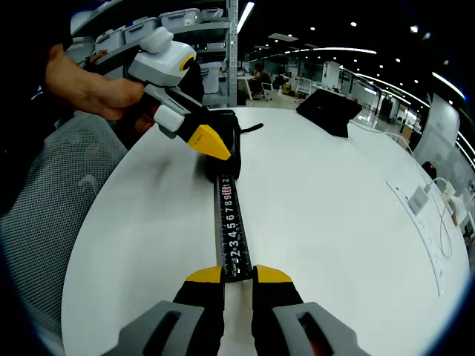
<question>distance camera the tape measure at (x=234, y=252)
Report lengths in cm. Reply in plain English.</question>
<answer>Measured from the camera, the tape measure at (x=234, y=252) is 11.9 cm away.</answer>
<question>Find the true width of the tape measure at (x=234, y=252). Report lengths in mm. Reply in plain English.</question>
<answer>Width-wise, the tape measure at (x=234, y=252) comes in at 21 mm.</answer>
